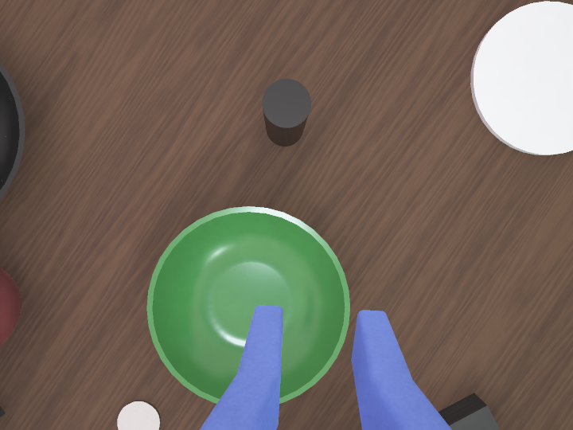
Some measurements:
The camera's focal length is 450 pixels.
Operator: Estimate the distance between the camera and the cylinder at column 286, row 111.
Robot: About 20.5 cm.
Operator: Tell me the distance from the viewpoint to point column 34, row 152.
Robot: Estimated at 26.7 cm.
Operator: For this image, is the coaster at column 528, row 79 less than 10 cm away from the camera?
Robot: No.
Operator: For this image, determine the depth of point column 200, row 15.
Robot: About 26.7 cm.
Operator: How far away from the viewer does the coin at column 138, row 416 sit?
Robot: Its depth is about 26.9 cm.
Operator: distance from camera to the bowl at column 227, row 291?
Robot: I'd say 26.6 cm.
